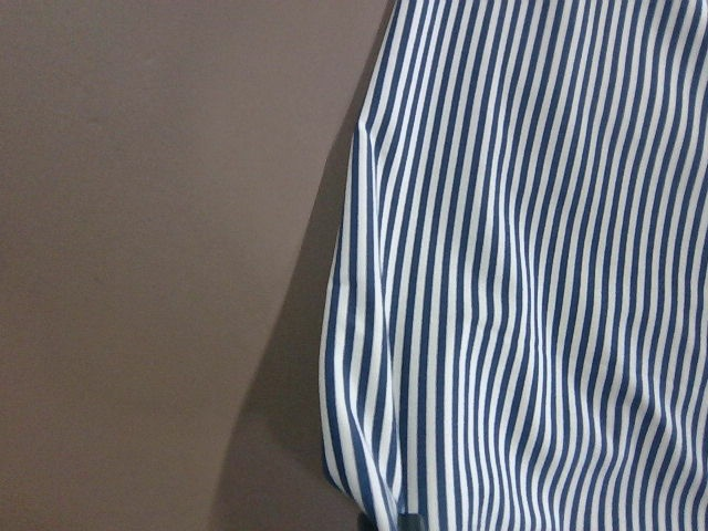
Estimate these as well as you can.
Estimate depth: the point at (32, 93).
About 21.0 cm.
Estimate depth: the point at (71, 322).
About 20.4 cm.
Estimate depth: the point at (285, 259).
About 21.3 cm.
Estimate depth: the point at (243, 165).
About 21.5 cm.
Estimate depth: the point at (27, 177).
About 20.7 cm.
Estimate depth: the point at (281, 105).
About 21.8 cm.
